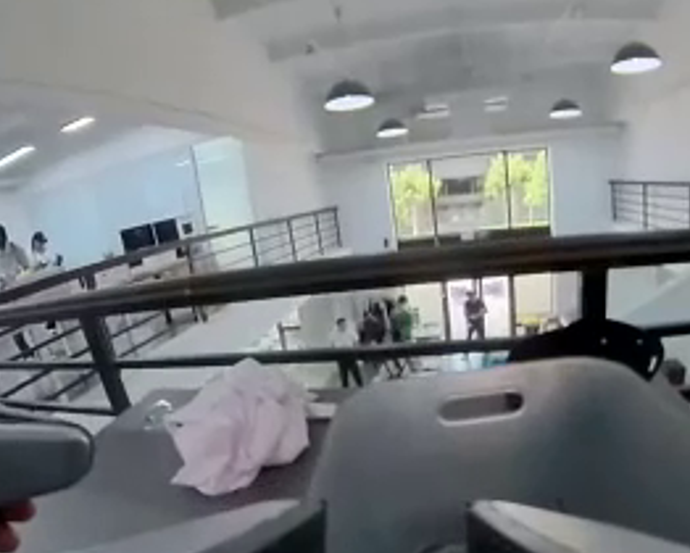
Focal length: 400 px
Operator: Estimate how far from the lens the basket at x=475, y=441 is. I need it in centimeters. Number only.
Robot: 33.7
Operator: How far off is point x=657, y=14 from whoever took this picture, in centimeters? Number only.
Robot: 376.0
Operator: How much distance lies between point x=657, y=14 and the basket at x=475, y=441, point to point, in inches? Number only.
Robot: 248.9
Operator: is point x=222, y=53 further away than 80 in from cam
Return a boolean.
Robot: true
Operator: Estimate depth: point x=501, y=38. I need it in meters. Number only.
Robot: 4.882
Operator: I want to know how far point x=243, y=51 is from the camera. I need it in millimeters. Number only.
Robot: 4618
